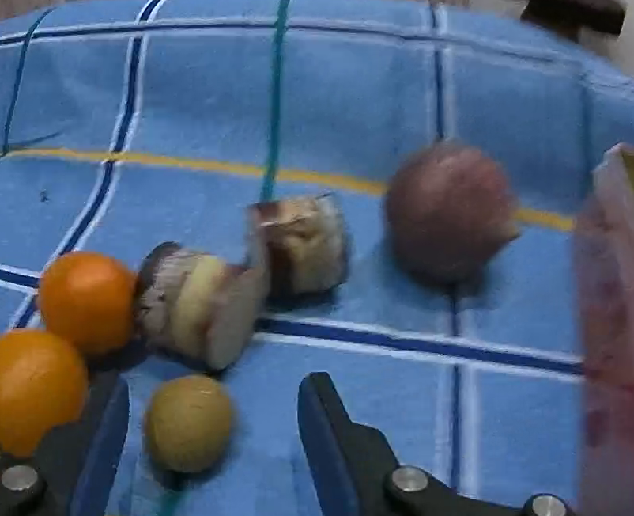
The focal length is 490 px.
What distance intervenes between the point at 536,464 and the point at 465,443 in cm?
2.6

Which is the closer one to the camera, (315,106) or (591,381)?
(591,381)

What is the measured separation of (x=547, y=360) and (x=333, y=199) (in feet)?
0.319

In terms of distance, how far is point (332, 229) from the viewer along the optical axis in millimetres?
158

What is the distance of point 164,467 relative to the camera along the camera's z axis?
0.125 metres

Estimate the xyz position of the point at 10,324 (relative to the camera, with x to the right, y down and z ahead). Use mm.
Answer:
(-113, 26, 154)

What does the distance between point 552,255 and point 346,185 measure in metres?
0.099

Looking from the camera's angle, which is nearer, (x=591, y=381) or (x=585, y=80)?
(x=591, y=381)

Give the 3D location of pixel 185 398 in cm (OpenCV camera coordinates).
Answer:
(-3.4, 3.7, 12.1)

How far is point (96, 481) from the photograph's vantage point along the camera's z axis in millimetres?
76

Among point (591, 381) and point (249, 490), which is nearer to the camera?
point (249, 490)

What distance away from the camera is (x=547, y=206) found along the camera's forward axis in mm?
215

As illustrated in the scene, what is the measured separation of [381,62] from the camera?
0.219 meters

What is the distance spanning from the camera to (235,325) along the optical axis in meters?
0.145

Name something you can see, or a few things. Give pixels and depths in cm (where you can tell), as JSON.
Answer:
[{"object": "pink box", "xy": [624, 347]}, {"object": "purple round fruit", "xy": [450, 213], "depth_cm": 15.8}, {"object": "small tan round fruit", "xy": [188, 422], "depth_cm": 11.8}]

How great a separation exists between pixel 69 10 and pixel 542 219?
0.965 ft

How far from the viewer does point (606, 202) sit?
0.549 ft

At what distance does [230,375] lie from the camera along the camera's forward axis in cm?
15.0
